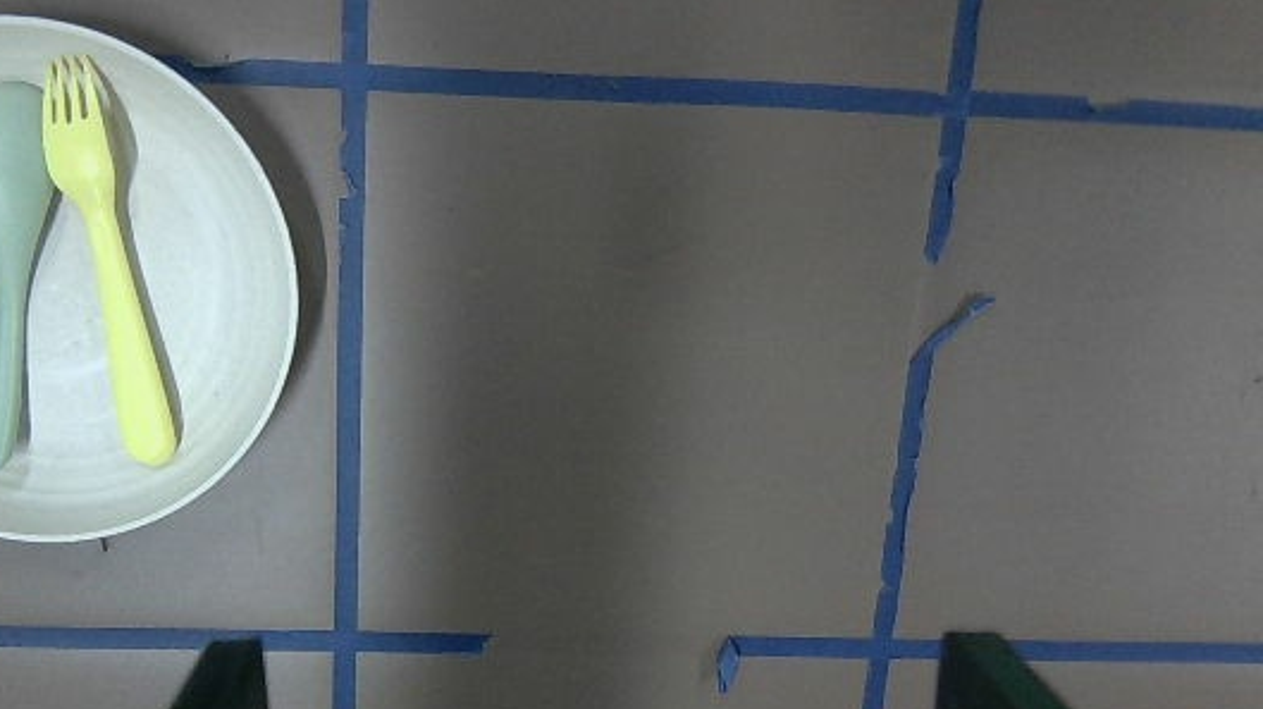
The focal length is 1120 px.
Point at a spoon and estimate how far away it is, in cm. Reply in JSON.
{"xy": [8, 189], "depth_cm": 41.7}
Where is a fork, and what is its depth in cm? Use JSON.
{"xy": [77, 146], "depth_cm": 41.0}
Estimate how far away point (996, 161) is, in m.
0.45
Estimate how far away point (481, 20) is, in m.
0.43
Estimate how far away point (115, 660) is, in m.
0.49
